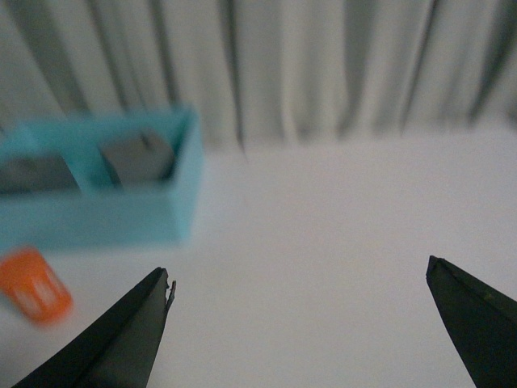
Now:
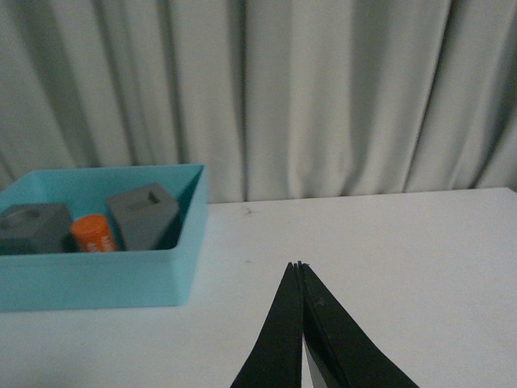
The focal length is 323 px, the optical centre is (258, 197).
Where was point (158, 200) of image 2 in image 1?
[151, 143]
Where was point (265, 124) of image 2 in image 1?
[255, 60]
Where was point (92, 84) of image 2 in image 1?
[71, 24]
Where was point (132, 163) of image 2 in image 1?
[123, 110]
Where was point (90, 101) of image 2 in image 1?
[72, 44]
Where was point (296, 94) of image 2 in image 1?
[286, 25]
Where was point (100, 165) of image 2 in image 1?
[91, 114]
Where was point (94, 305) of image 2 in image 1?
[99, 246]
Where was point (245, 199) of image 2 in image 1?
[241, 142]
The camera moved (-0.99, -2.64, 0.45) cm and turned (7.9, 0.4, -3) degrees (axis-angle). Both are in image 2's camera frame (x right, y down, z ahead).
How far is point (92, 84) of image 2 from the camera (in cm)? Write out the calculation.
In image 1: (71, 24)
Lens distortion: small
With the camera's turn undone = (71, 24) rotated by (-7.9, -0.4, 3) degrees = (87, 68)
Parallax in y = 68 - 84 = -16 px
Pixels from centre = 68 - 197 = -129 px
Depth = (focal length * move down - pixels from centre * move ahead) / parallax = (323 * (-2.64) - (-129) * 0.45) / (-16) = (-852.72 - (-58.05)) / (-16) = -794.67 / (-16) = 49.7 cm
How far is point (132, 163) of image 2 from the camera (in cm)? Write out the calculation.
In image 1: (123, 110)
Lens distortion: small
With the camera's turn undone = (123, 110) rotated by (-7.9, -0.4, 3) degrees = (128, 149)
Parallax in y = 149 - 163 = -14 px
Pixels from centre = 149 - 197 = -48 px
Depth = (focal length * move down - pixels from centre * move ahead) / parallax = (323 * (-2.64) - (-48) * 0.45) / (-14) = (-852.72 - (-21.6)) / (-14) = -831.12 / (-14) = 59.4 cm
